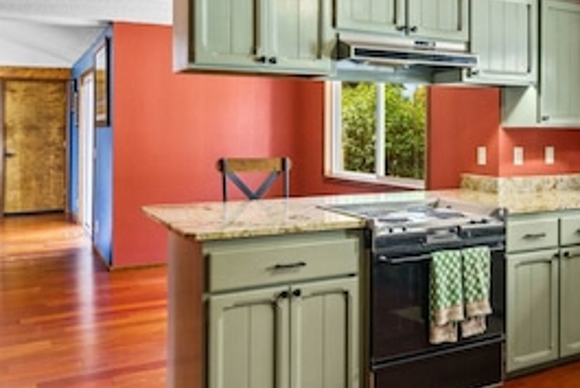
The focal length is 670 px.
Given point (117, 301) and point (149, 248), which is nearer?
point (117, 301)

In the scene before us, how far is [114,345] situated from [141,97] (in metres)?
2.81

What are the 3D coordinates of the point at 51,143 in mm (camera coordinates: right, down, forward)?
(-3376, -792, 10722)

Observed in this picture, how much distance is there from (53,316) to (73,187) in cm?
557

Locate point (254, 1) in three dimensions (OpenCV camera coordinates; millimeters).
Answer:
(-150, -888, 3097)

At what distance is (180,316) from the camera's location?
3120 millimetres

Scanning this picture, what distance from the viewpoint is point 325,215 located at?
3049mm

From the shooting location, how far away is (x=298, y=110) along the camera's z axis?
6940 millimetres

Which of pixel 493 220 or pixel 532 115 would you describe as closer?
pixel 493 220

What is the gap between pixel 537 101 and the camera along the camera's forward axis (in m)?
3.79

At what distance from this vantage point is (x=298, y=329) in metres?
2.90

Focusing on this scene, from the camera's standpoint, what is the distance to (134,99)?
21.5 feet

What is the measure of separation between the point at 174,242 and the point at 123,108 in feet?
11.7

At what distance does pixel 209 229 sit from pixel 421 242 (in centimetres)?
93

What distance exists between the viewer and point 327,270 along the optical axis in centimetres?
292

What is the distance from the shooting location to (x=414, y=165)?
516 cm

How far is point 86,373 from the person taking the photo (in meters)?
3.97

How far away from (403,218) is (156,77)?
409cm

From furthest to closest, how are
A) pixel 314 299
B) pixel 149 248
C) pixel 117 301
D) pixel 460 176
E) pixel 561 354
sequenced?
pixel 149 248 → pixel 117 301 → pixel 460 176 → pixel 561 354 → pixel 314 299

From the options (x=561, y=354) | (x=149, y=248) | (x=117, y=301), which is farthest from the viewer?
(x=149, y=248)

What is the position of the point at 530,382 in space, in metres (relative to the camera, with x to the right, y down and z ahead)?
(1.23, 0.96, 3.35)

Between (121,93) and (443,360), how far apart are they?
14.4 feet

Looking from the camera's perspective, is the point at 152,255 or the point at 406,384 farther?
the point at 152,255
